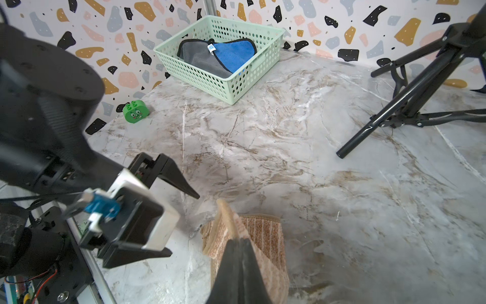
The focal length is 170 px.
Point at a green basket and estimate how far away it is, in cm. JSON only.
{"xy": [225, 30], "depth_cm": 61.8}
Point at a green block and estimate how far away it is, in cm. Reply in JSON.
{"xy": [135, 111], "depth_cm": 46.8}
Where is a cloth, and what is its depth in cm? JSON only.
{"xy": [233, 53], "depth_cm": 58.3}
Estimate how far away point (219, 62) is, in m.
0.57
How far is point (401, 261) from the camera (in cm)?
23.4
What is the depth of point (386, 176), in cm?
30.0
